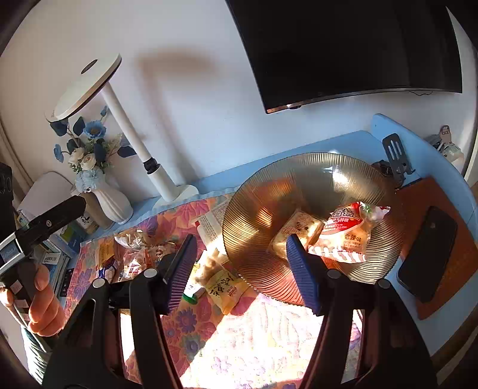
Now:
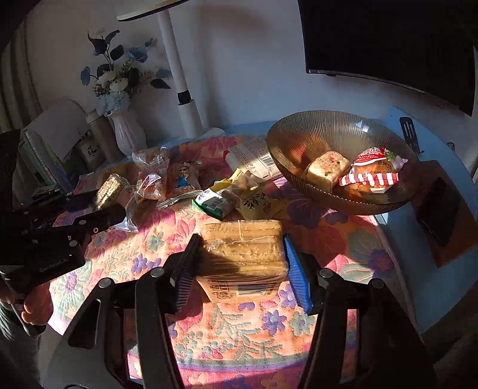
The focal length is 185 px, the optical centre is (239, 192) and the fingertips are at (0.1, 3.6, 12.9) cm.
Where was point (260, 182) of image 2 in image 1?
[226, 262]
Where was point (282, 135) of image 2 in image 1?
[246, 199]
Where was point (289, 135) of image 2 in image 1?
[255, 195]
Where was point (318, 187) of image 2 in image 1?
[285, 261]
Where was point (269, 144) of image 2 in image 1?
[231, 217]
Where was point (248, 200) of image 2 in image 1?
[213, 289]
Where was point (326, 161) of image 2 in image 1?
[291, 230]
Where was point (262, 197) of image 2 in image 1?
[226, 283]
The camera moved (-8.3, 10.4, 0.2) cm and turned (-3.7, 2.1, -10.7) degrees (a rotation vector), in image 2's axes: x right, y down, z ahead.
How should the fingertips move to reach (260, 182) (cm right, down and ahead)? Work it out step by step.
Match in image 1: (226, 262)
Lens distortion: small
Corrected for the turn = (226, 262) rotated by (3.7, -2.1, 10.7) degrees = (208, 245)
Shift in y = 245 - 182 = 63 px
Pixels from centre = 245 - 192 = 53 px
Depth = (focal length * move down - pixels from centre * move ahead) / shift = (185 * 10.4 - 53 * 0.2) / 63 = (1924 - 10.6) / 63 = 1913.4 / 63 = 30.4 cm
Right of the camera = (x - centre x) * depth / focal length = (260 - 239) * 30.4 / 185 = 3.5 cm
Down from the camera = (y - centre y) * depth / focal length = (182 - 192) * 30.4 / 185 = -1.6 cm
From the fingertips = (right, down, depth) - fingertips = (3.5, -1.6, 30.4) - (0.1, 3.6, 12.9) = (3.4, -5.2, 17.5) cm
Would closing now pinch that exact spot? no
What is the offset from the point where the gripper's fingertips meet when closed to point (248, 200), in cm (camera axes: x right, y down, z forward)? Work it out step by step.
Match in image 1: (213, 289)
Lens distortion: too large to triangulate
Depth ≈ 25.2 cm
Right of the camera = (x - centre x) * depth / focal length = (248 - 239) * 25.2 / 185 = 1.2 cm
Down from the camera = (y - centre y) * depth / focal length = (200 - 192) * 25.2 / 185 = 1.1 cm
From the fingertips = (right, down, depth) - fingertips = (1.2, 1.1, 25.2) - (0.1, 3.6, 12.9) = (1.1, -2.5, 12.3) cm
Would closing now pinch that exact spot? no
